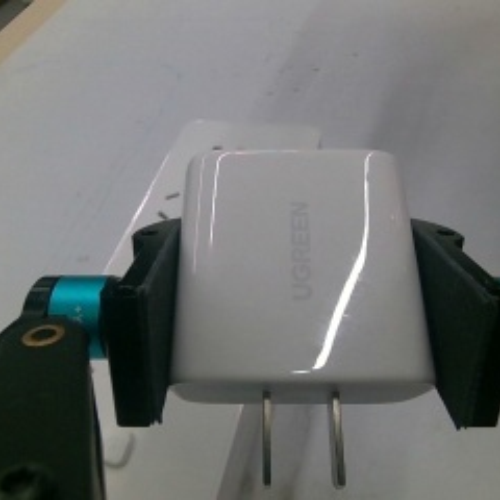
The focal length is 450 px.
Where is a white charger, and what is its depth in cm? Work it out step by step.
Pixel: (303, 323)
Edges: (176, 317), (423, 317)
Span in pixels = 423 - 176 = 247 px
True span: about 5.1 cm
Depth = focal length * true span / span in pixels = 450 * 5.1 / 247 = 9.3 cm
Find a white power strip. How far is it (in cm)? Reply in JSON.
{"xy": [180, 459], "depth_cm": 15.6}
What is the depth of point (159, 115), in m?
0.357
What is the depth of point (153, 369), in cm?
8.1
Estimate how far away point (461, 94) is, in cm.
31.4
